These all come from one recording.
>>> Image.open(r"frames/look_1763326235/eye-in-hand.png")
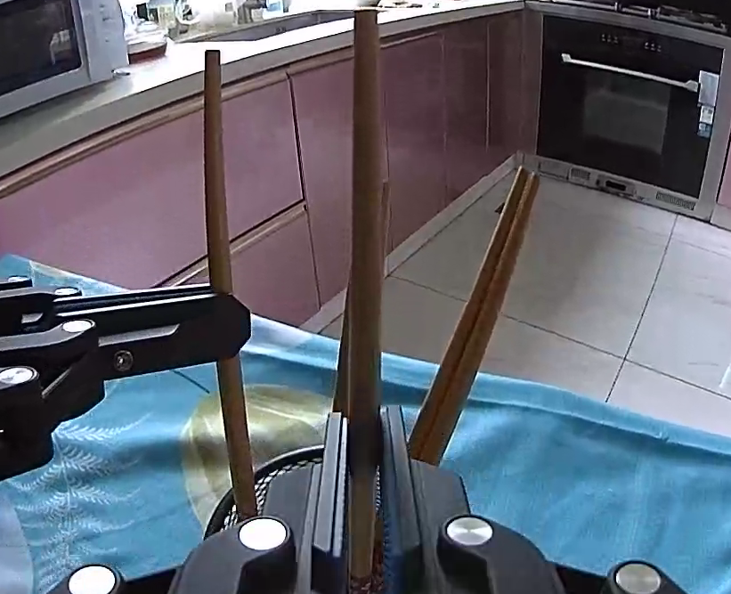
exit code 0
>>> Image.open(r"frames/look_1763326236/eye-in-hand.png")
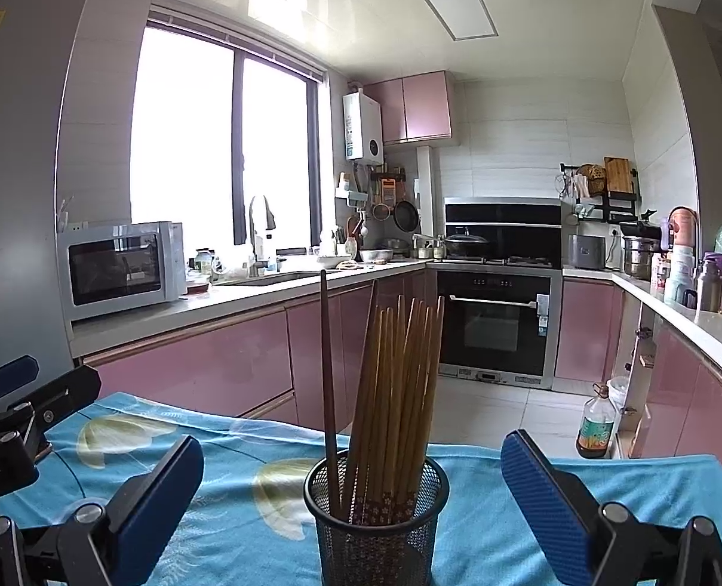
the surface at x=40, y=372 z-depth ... 0.49 metres.
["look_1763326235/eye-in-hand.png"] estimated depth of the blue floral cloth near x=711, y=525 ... 0.25 metres.
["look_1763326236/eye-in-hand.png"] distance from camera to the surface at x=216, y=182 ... 1.80 metres.
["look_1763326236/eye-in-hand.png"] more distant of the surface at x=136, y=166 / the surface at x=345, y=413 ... The surface at x=345, y=413.
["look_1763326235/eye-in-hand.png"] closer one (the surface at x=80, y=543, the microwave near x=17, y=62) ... The surface at x=80, y=543.
